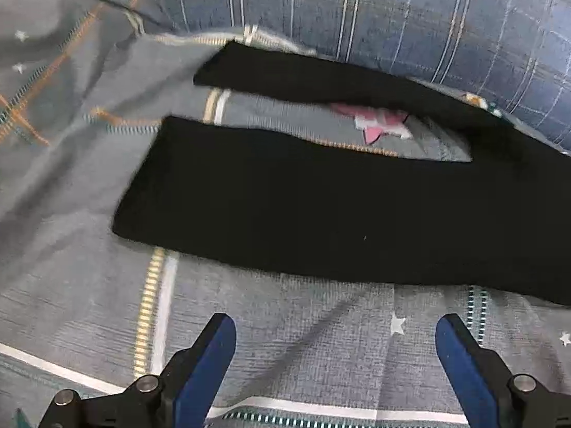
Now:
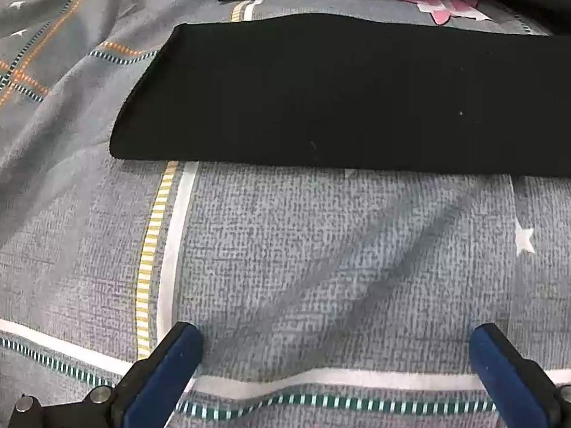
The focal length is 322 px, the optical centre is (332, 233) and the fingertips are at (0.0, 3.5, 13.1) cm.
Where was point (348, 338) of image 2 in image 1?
[274, 379]
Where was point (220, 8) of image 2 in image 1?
[195, 92]
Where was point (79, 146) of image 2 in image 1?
[75, 205]
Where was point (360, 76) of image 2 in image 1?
[301, 201]
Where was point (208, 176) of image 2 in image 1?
[186, 263]
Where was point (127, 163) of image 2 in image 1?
[123, 239]
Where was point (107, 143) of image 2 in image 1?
[107, 217]
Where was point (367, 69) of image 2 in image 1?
[307, 196]
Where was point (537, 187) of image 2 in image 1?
[413, 290]
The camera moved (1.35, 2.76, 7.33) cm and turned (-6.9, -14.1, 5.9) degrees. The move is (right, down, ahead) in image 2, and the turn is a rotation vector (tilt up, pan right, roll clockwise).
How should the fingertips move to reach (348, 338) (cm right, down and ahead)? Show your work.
Match in image 1: (274, 379)
Lens distortion: too large to triangulate
Estimated depth ≈ 11.3 cm
Right of the camera = (x − centre x) × depth / focal length = (348 − 332) × 11.3 / 322 = 0.6 cm
Down from the camera = (y − centre y) × depth / focal length = (338 − 233) × 11.3 / 322 = 3.7 cm
Offset = (right, down, depth) − fingertips = (0.6, 3.7, 11.3) − (0.0, 3.5, 13.1) = (0.6, 0.2, -1.8) cm
Between the fingers? yes
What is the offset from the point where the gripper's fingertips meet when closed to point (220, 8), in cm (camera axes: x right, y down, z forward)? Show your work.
Match in image 1: (195, 92)
Lens distortion: too large to triangulate
Estimated depth ≈ 20.2 cm
Right of the camera ≈ -9.2 cm
Down from the camera ≈ -18.3 cm
Offset = (right, down, depth) − fingertips = (-9.2, -18.3, 20.2) − (0.0, 3.5, 13.1) = (-9.2, -21.8, 7.1) cm
Between the fingers? no
